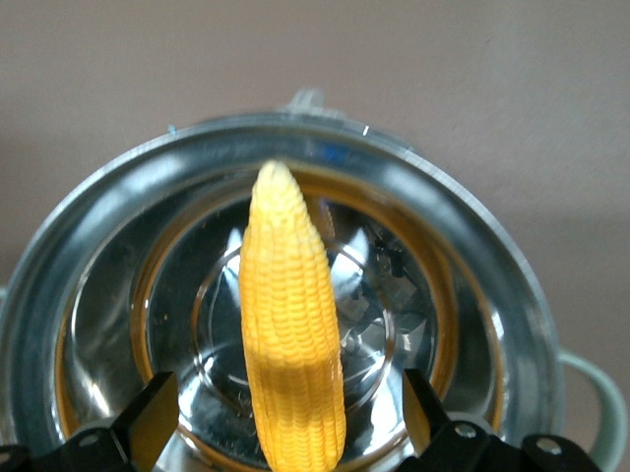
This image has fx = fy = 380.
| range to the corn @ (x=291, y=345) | 17 cm |
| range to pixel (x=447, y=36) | 26 cm |
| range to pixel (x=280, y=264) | 16 cm |
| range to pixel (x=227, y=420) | 22 cm |
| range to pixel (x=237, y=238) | 22 cm |
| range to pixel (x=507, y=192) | 26 cm |
